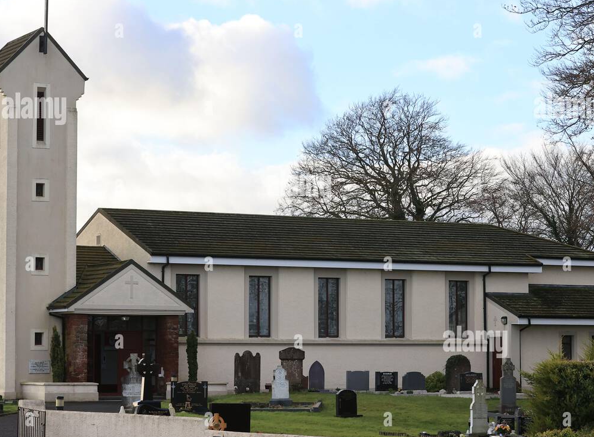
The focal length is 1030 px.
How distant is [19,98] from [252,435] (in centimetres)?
2205

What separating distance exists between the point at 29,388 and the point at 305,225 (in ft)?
48.8

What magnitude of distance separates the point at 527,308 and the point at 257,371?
1249cm

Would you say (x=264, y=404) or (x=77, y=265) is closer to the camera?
(x=264, y=404)

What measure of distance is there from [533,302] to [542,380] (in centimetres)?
2484

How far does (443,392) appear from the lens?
3939 cm

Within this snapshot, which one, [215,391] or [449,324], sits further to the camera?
[449,324]

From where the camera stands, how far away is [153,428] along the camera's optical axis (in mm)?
23118

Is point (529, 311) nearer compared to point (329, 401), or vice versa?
point (329, 401)

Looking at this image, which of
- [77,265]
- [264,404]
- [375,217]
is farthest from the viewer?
[375,217]

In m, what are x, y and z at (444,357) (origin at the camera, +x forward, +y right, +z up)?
(43.70, 6.28, -5.92)

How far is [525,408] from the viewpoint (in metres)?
23.1

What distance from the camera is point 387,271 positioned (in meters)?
43.8

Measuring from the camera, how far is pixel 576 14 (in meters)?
32.1

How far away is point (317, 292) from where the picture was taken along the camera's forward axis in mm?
42729

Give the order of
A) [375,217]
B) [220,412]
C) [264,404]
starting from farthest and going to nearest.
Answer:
1. [375,217]
2. [264,404]
3. [220,412]

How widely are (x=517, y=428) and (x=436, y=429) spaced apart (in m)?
2.43

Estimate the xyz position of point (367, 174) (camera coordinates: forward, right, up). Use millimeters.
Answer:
(62825, 4315, 2669)

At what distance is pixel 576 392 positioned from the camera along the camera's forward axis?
20.1 metres

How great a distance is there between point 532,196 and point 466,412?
119 feet

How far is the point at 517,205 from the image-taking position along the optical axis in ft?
213

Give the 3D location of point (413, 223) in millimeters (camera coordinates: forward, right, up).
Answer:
(48334, 5485, -253)

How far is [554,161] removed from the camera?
6439cm
